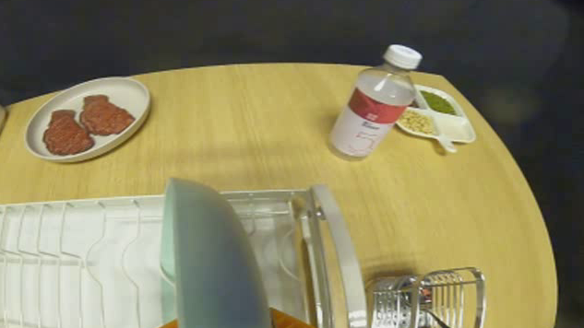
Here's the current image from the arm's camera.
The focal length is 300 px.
distance camera the dish rack at pixel x=43, y=284
Answer in a sentence.
Answer: I'd estimate 0.225 metres.
From this vantage point, how far off is pixel x=362, y=5? Tell me briefly.
Answer: Estimated at 0.454 metres.
depth from camera for pixel x=423, y=319
Tell me briefly.
Answer: 0.250 metres from the camera.
